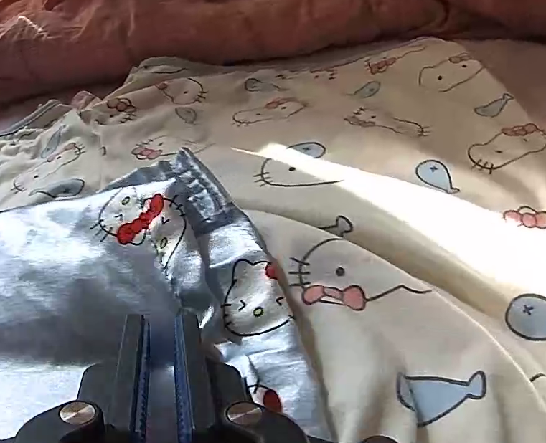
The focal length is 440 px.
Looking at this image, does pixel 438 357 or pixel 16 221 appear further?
pixel 16 221

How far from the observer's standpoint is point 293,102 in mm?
296

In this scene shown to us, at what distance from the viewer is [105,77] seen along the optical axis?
378 mm

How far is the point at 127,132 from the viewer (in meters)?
0.274

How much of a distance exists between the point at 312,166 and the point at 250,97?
125 millimetres

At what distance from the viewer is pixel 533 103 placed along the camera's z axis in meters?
0.262

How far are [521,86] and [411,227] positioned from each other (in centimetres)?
20.4

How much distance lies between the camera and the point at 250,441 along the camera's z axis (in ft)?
0.257

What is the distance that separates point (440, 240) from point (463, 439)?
0.262ft

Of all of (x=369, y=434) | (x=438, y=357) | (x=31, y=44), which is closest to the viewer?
(x=369, y=434)

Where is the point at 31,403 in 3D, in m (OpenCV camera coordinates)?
(-0.064, 0.052, 0.101)

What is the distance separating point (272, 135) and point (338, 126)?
40mm

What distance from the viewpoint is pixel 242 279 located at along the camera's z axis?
147 millimetres

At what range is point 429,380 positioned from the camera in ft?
0.382

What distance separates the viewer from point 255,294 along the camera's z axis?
0.142 metres

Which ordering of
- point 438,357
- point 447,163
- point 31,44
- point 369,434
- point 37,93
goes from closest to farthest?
1. point 369,434
2. point 438,357
3. point 447,163
4. point 31,44
5. point 37,93

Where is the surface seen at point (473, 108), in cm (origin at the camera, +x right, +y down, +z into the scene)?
(12.6, -6.6, 24.4)

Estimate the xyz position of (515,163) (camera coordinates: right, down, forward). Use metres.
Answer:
(0.123, -0.027, 0.195)

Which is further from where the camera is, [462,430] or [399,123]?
[399,123]

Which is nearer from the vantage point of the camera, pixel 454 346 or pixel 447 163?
pixel 454 346

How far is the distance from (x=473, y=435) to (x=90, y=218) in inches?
5.83

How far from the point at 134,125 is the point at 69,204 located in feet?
0.437

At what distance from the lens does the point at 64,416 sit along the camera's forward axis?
0.241ft
